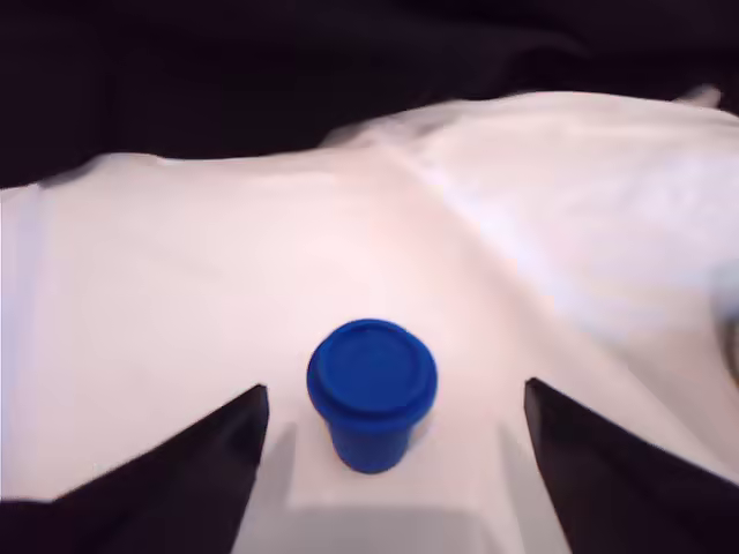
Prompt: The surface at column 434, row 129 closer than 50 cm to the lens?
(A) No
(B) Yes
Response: (B) Yes

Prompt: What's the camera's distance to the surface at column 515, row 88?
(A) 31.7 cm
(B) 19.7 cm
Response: (A) 31.7 cm

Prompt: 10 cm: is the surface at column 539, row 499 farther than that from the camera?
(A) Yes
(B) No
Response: (A) Yes

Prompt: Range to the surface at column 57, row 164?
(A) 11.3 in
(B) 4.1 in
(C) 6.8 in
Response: (A) 11.3 in

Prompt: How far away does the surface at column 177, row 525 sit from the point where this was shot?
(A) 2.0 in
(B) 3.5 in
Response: (B) 3.5 in

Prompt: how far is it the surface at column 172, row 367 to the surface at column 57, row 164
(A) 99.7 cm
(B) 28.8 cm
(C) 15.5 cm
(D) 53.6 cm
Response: (C) 15.5 cm

